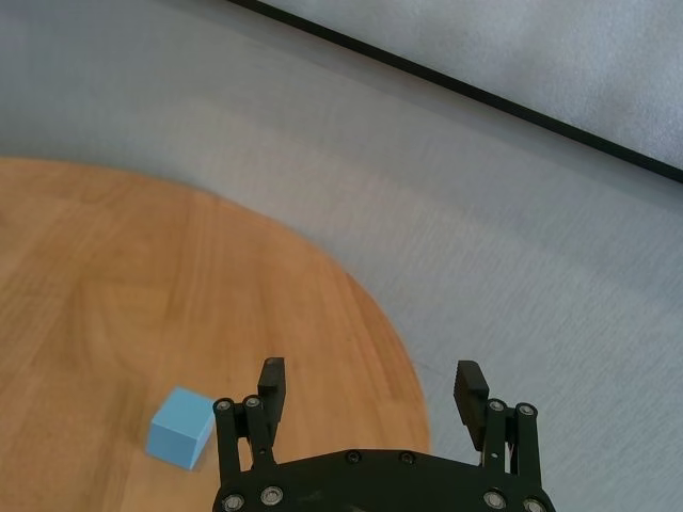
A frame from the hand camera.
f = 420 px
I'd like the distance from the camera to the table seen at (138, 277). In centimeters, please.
38.9 centimetres

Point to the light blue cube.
(180, 428)

